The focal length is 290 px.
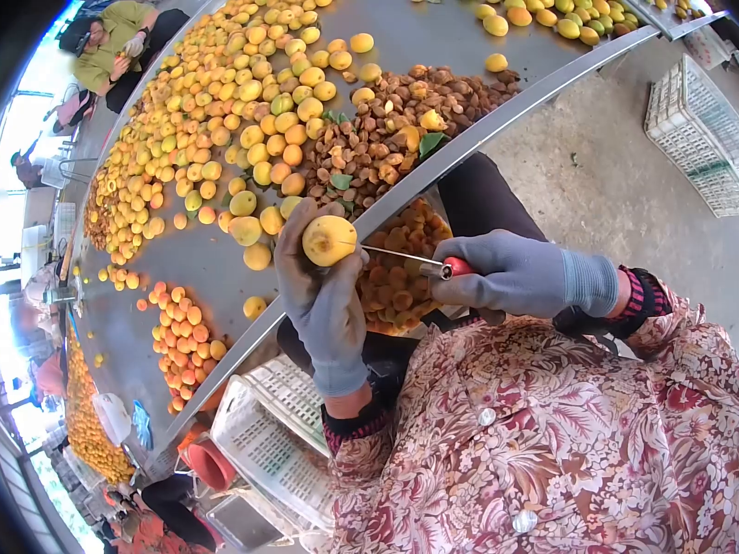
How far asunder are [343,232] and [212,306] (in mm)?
455

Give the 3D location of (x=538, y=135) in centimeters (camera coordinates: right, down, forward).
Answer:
(48.5, -43.4, 65.9)

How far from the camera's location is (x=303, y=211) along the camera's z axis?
0.708ft

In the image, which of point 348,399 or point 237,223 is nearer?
point 348,399

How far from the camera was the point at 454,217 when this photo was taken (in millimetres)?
405

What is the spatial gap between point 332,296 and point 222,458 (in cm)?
97.3

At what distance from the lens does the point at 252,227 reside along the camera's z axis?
1.337 ft

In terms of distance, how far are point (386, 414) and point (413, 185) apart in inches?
10.78

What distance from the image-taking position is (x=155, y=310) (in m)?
0.612

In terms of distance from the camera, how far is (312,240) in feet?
0.690

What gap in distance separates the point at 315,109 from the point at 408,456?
482 millimetres

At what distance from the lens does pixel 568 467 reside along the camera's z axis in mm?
102

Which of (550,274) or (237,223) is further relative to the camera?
(237,223)

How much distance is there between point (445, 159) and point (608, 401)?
311 millimetres

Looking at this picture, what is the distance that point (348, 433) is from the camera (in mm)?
259

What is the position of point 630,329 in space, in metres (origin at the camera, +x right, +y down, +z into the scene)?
(0.216, 0.040, 0.160)

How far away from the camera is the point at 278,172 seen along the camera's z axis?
424mm

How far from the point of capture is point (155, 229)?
0.539 m

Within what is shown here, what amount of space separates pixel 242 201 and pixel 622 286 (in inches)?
20.32

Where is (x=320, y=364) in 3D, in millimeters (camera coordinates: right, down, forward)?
(-43, 75, 237)
